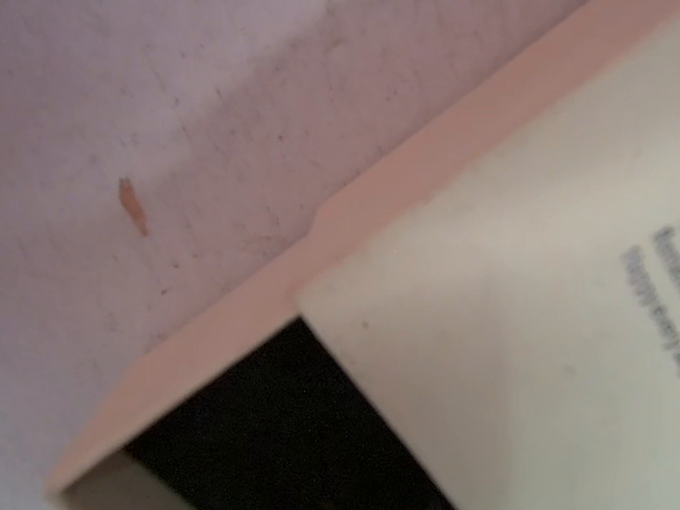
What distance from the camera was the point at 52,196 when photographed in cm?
9.2

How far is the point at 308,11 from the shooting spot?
0.08 metres

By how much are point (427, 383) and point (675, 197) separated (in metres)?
0.04

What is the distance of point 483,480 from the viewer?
70mm

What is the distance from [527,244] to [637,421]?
28 mm

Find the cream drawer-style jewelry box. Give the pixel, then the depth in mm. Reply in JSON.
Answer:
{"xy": [678, 256], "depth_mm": 62}

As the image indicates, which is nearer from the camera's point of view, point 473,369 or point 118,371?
point 473,369

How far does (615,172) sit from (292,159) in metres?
0.05

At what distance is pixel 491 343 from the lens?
65 mm

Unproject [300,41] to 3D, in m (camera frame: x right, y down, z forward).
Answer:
(-0.006, -0.032, 0.083)

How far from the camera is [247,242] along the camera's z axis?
9.4cm

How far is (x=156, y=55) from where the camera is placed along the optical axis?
0.08m

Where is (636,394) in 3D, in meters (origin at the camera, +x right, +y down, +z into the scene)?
(0.039, 0.017, 0.067)

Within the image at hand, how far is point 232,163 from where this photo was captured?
0.09 meters

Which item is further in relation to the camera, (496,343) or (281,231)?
(281,231)

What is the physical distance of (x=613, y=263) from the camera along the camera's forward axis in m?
0.06

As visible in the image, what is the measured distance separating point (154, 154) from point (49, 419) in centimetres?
5.3
